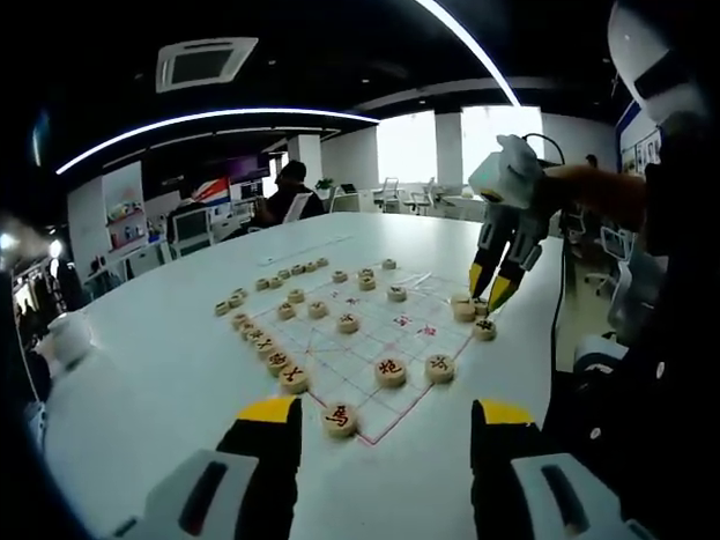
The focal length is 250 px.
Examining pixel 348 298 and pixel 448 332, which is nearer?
pixel 448 332

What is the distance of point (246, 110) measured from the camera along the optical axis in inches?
122.77

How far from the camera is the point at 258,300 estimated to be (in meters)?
0.37

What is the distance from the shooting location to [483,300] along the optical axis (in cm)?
28.9

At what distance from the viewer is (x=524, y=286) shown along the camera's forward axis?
0.33 m

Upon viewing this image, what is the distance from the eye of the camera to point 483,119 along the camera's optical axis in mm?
3521

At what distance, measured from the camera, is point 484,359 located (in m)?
0.20

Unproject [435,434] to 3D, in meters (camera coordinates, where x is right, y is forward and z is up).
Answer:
(0.051, 0.135, -0.114)

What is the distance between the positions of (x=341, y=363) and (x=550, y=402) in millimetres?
198

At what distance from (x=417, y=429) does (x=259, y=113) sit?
5.32 m

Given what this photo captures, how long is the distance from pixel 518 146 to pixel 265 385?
0.33m

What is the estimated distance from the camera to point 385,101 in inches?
152.94

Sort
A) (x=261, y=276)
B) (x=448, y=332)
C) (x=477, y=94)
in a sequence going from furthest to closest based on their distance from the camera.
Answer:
(x=477, y=94) > (x=261, y=276) > (x=448, y=332)

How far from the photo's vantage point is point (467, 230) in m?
0.71

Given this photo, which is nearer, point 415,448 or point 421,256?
point 415,448

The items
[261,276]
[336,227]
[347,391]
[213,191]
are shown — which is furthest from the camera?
[213,191]

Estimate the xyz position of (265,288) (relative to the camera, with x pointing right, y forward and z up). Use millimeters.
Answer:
(-171, 414, -31)

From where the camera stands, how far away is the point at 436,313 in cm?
28.6

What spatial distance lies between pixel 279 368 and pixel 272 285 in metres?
0.23

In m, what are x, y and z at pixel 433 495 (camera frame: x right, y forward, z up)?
(0.040, 0.091, -0.131)

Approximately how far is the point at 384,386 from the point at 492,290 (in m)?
0.17

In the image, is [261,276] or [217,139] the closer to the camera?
[261,276]

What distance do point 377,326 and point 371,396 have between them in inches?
4.08
